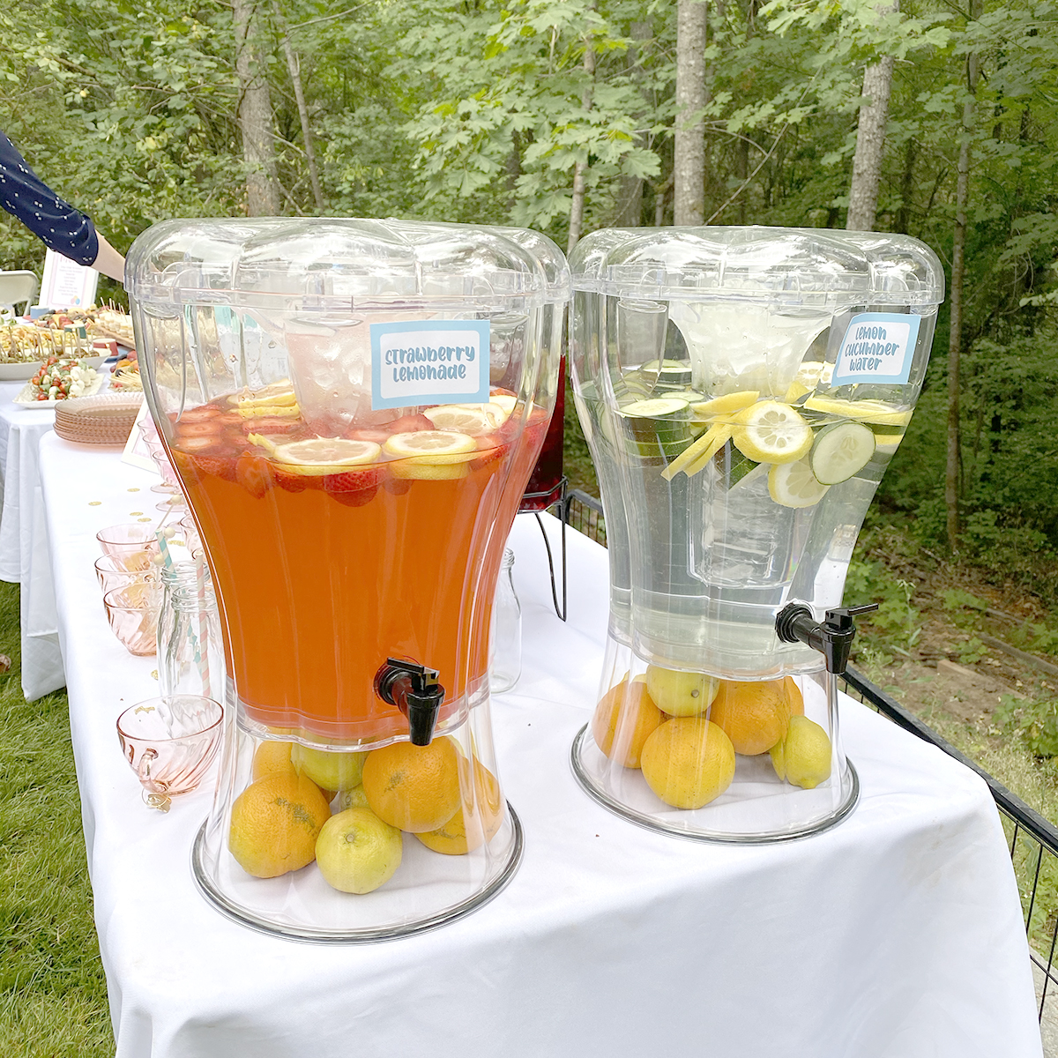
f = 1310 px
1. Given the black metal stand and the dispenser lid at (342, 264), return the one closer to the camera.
The dispenser lid is nearer.
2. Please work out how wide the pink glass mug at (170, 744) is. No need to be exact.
Roughly 9 centimetres.
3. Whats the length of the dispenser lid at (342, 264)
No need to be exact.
It's 28 centimetres long.
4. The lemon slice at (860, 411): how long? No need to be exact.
Around 8 centimetres long.
